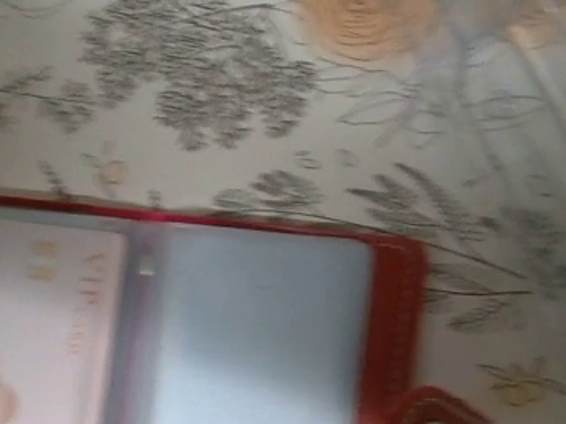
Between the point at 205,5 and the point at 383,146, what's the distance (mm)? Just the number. 71
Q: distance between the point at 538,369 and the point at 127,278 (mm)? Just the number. 114
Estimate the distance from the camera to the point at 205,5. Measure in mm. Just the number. 194
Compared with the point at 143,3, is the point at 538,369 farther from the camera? nope
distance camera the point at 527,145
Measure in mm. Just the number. 163
